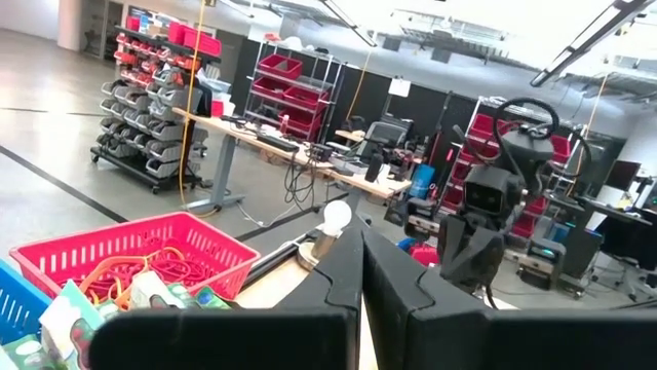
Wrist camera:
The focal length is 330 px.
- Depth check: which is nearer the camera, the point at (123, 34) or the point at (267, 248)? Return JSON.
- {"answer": "point at (267, 248)"}
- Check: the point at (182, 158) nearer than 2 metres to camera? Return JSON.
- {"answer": false}
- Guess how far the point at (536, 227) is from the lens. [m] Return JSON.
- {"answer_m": 3.57}
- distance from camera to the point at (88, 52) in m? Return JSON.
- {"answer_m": 5.68}
